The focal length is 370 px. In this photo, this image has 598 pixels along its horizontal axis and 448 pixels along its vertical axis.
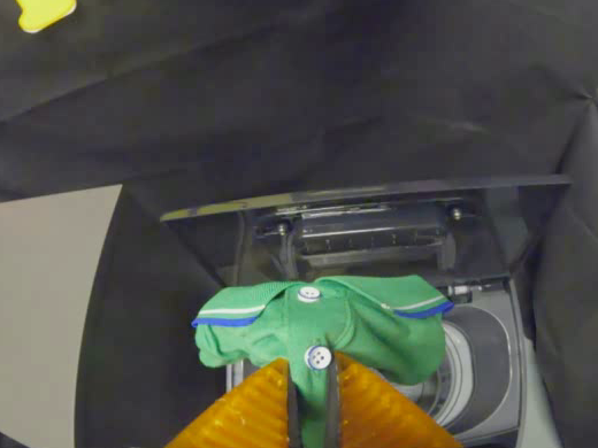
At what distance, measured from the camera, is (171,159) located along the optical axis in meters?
0.804

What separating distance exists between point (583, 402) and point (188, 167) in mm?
1203

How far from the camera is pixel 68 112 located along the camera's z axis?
0.594m

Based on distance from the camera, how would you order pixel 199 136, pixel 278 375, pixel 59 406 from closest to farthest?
pixel 278 375, pixel 59 406, pixel 199 136

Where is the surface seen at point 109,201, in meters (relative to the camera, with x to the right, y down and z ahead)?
(-0.187, -0.024, 0.331)

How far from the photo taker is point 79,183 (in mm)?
830

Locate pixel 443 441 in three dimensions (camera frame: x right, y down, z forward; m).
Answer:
(0.039, 0.070, 0.079)

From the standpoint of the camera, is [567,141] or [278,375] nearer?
[278,375]

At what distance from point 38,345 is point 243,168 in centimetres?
69.4

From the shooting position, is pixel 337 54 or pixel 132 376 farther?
pixel 337 54

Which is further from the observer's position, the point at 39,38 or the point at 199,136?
the point at 199,136

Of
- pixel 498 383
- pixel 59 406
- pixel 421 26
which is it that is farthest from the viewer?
pixel 421 26

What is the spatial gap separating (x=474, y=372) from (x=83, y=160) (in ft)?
2.951

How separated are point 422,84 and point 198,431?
0.741m

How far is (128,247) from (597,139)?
755 mm

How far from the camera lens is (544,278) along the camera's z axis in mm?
767

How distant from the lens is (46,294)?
277 mm

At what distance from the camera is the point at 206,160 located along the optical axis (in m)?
0.829

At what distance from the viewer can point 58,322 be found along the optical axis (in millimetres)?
260

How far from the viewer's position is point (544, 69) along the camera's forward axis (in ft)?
1.623

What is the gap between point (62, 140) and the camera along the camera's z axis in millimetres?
669

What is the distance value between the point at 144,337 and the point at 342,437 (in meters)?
0.311

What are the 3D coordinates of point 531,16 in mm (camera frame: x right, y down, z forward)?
(384, -397, 426)
